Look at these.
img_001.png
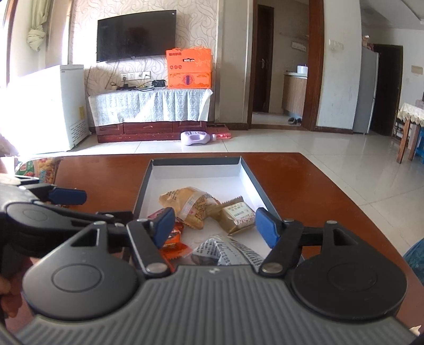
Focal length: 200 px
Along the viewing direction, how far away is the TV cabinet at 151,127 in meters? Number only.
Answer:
1.87
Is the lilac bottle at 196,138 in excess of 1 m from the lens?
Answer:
yep
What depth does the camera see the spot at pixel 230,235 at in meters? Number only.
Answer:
0.24
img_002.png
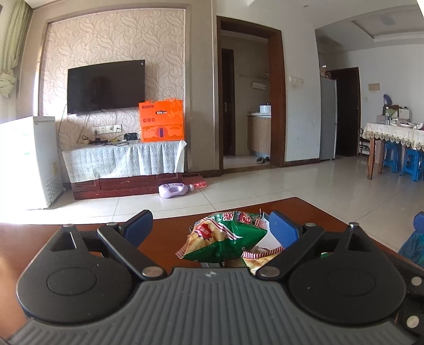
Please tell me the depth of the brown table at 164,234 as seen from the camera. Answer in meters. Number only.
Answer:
0.43
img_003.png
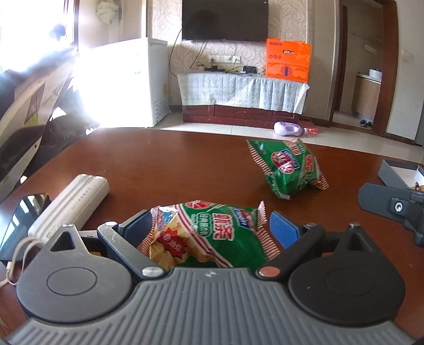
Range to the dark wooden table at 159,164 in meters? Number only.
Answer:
0.39
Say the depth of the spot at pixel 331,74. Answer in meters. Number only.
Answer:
1.83
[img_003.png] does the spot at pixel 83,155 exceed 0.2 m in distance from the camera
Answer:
yep
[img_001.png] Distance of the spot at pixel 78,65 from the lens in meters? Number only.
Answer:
1.58
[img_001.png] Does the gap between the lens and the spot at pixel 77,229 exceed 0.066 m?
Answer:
yep
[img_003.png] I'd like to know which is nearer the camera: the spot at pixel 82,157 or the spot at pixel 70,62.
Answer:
spot at pixel 82,157
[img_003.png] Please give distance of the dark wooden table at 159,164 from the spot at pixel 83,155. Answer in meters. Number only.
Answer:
0.22
